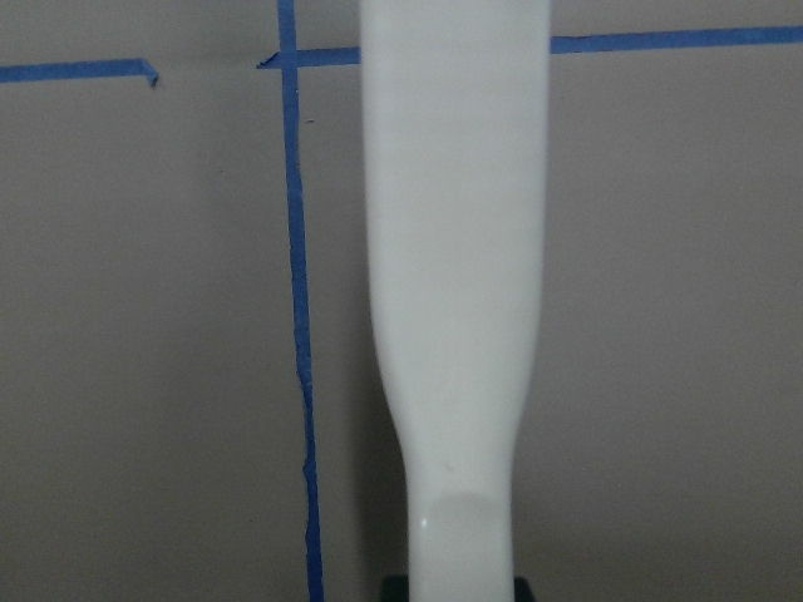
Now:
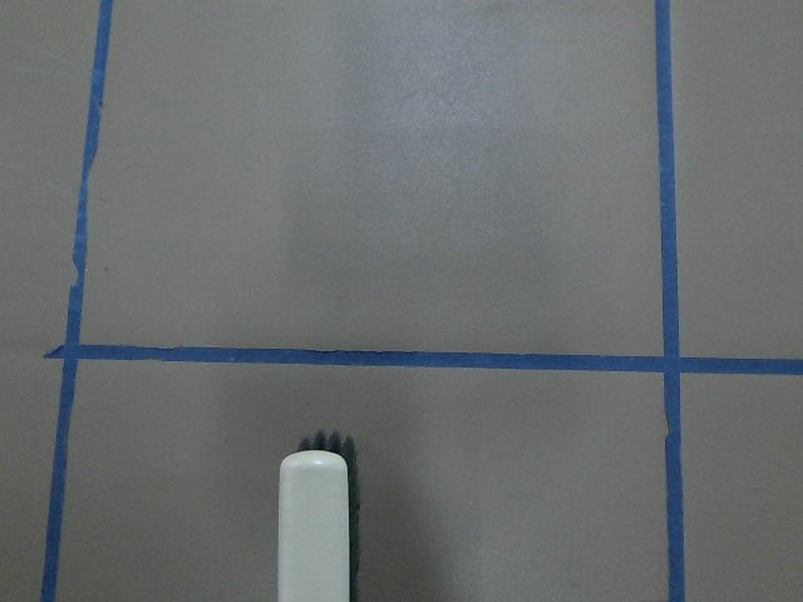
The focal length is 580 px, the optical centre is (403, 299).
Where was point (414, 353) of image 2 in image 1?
[679, 31]
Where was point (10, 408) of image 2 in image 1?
[229, 128]
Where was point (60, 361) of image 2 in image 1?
[278, 71]
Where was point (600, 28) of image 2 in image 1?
out of view
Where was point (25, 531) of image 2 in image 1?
[268, 257]
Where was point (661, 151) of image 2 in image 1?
out of view
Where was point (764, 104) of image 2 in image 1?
out of view
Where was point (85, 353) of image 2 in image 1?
[303, 59]
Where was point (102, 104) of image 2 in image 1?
out of view
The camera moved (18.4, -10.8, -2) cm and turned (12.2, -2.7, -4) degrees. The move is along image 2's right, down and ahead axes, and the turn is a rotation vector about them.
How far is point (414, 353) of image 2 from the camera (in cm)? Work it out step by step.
In image 1: (679, 31)
Lens distortion: small
Without the rotation = (679, 31) rotated by (-12.2, 2.7, 4) degrees = (706, 184)
Shift in x = 706 − 414 = 292 px
Pixels from centre = 706 − 403 = 303 px
Depth = (focal length × move right − pixels from centre × move ahead) ÷ shift = (580 × 18.4 − 303 × (-2)) ÷ 292 = (10672 − (-606)) ÷ 292 = 11278 ÷ 292 = 38.6 cm
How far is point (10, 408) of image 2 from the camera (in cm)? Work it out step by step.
In image 1: (229, 128)
Lens distortion: small
Without the rotation = (229, 128) rotated by (-12.2, 2.7, 4) degrees = (272, 247)
Shift in x = 272 − 10 = 262 px
Pixels from centre = 272 − 403 = -131 px
Depth = (focal length × move right − pixels from centre × move ahead) ÷ shift = (580 × 18.4 − (-131) × (-2)) ÷ 262 = (10672 − 262) ÷ 262 = 10410 ÷ 262 = 39.7 cm
